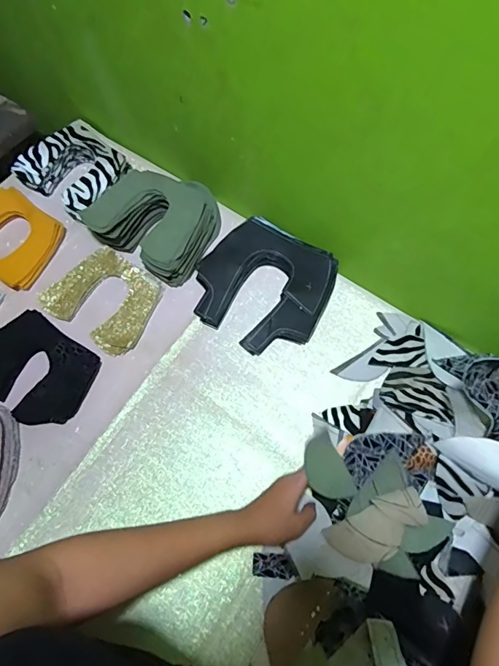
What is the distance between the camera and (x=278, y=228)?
69.7 centimetres

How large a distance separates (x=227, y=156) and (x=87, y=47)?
0.272m

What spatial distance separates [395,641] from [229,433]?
0.962 ft

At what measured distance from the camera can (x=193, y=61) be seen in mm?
543

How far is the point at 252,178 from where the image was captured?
0.648 metres

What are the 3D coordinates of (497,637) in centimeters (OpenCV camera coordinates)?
(18.6, 22.9, 33.5)

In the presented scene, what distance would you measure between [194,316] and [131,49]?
376mm

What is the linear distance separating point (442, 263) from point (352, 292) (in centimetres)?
14.7

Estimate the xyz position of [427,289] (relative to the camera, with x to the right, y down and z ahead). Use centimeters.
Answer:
(24.8, -6.0, 62.0)

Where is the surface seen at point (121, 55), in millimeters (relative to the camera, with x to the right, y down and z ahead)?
(-182, -393, 632)

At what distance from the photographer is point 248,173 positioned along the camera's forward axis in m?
0.643

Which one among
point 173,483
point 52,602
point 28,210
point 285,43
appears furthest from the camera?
point 28,210

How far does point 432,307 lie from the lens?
2.098ft

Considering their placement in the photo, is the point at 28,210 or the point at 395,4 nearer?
the point at 395,4

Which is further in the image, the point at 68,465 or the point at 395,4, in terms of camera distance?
the point at 68,465

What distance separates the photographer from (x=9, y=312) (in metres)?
0.684

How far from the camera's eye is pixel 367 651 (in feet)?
1.560

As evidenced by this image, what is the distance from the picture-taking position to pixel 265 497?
518mm

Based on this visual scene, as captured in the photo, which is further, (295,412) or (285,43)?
(295,412)

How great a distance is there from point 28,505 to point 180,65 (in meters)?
0.593

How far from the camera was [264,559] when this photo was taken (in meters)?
0.538

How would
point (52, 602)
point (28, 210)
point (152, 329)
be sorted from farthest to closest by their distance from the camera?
1. point (28, 210)
2. point (152, 329)
3. point (52, 602)
